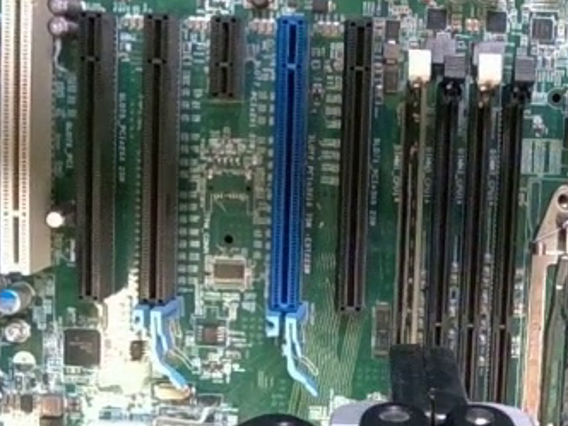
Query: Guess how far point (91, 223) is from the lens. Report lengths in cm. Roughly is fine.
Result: 22cm
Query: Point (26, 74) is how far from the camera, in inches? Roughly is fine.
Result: 8in
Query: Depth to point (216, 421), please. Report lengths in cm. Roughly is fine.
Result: 23cm
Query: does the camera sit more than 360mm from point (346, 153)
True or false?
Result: False
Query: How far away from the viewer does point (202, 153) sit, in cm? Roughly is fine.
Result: 22cm
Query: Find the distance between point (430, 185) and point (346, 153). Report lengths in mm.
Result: 28mm
